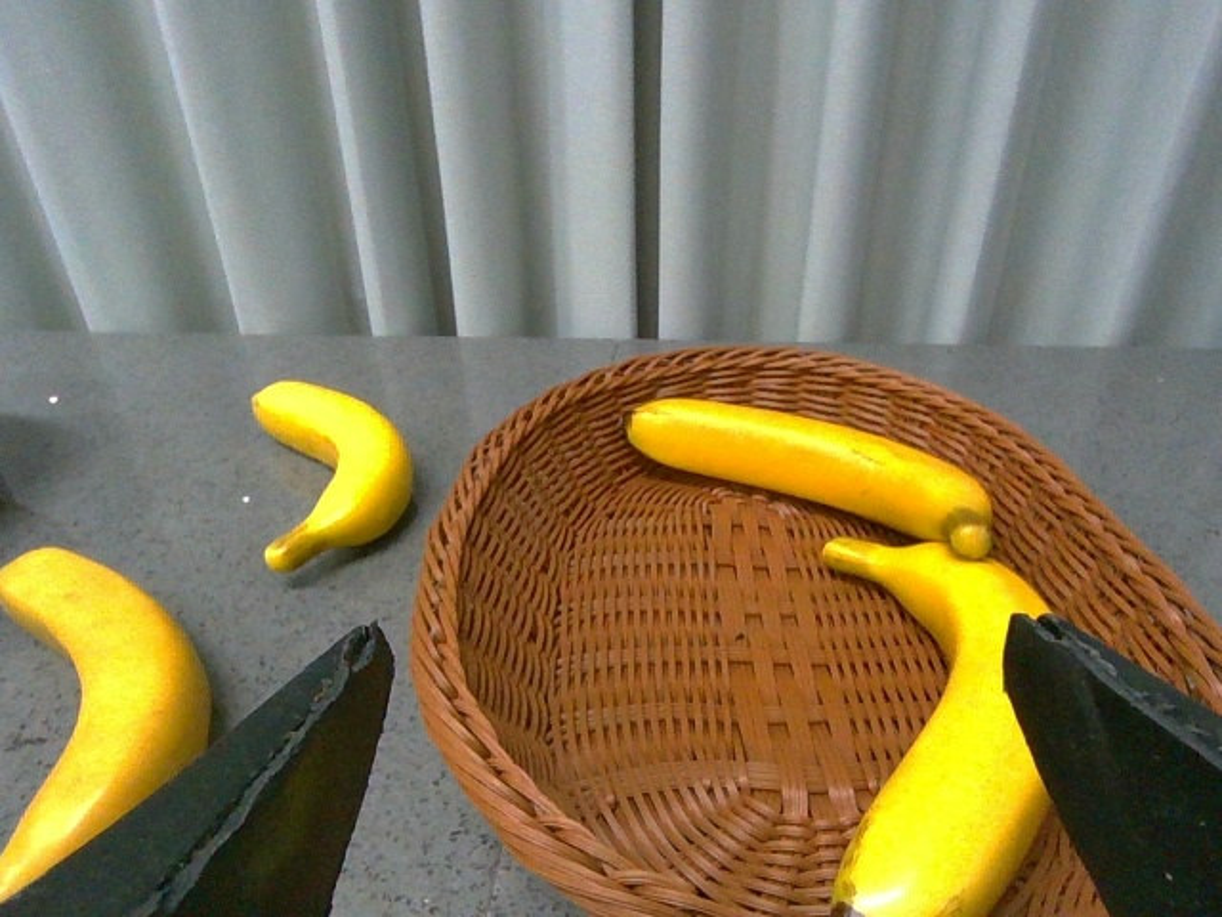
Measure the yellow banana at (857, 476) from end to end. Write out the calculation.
Physical span ≈ 17.3 cm
Edges: (638, 408), (992, 518)
Span in the image = √((992 − 638)² + (518 − 408)²) = 371 px
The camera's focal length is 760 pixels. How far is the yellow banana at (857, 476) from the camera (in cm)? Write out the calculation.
Distance = focal length × physical span ÷ span in the image = 760 × 17.3 ÷ 371 = 35.4 cm
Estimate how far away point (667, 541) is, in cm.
36.2
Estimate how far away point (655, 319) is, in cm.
64.9
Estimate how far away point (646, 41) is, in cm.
53.6
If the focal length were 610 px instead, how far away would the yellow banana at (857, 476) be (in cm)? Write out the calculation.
Distance = focal length × physical span ÷ span in the image = 610 × 17.3 ÷ 371 = 28.4 cm
